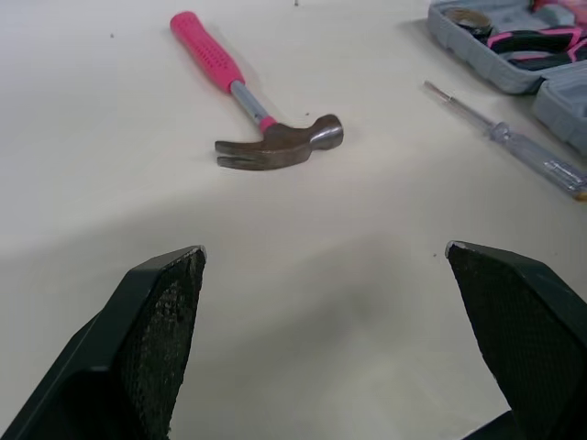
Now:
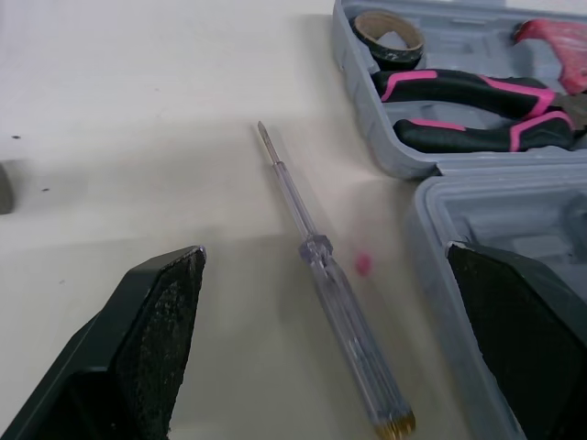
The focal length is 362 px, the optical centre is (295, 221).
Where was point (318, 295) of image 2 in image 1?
[514, 150]
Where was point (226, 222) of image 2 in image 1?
[445, 129]
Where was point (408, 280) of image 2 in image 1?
[555, 135]
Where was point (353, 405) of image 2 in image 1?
[564, 189]
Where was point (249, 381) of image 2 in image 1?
[509, 189]
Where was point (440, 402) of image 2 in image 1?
out of view
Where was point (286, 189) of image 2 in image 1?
[464, 108]
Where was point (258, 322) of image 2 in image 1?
[494, 166]
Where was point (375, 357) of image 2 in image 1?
[562, 167]
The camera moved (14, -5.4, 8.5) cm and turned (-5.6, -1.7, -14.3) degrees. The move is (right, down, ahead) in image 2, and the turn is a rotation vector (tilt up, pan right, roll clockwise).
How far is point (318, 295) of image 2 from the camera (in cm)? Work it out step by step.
In image 1: (514, 150)
Lens distortion: small
Corrected for the turn = (514, 150) rotated by (5.6, 1.7, 14.3) degrees = (548, 171)
Shift in x = 548 − 318 = 230 px
Pixels from centre = 548 − 295 = 253 px
Depth = (focal length × move right − pixels from centre × move ahead) ÷ shift = (362 × 14 − 253 × 8.5) ÷ 230 = (5068 − 2150.5) ÷ 230 = 2917.5 ÷ 230 = 12.7 cm
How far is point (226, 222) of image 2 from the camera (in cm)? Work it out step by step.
In image 1: (445, 129)
Lens distortion: small
Corrected for the turn = (445, 129) rotated by (5.6, 1.7, 14.3) degrees = (485, 133)
Shift in x = 485 − 226 = 259 px
Pixels from centre = 485 − 295 = 190 px
Depth = (focal length × move right − pixels from centre × move ahead) ÷ shift = (362 × 14 − 190 × 8.5) ÷ 259 = (5068 − 1615) ÷ 259 = 3453 ÷ 259 = 13.3 cm
